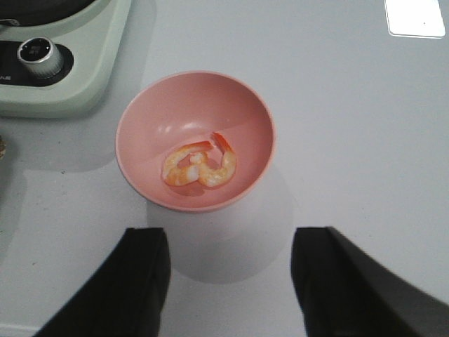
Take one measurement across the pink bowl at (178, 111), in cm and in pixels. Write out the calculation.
Real size ≈ 13.3 cm
Opposite edges: (116, 141), (274, 141)
Size in pixels = 274 - 116 = 158 px
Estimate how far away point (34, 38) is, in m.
0.313
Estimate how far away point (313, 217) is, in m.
0.320
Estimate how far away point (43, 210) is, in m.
0.327
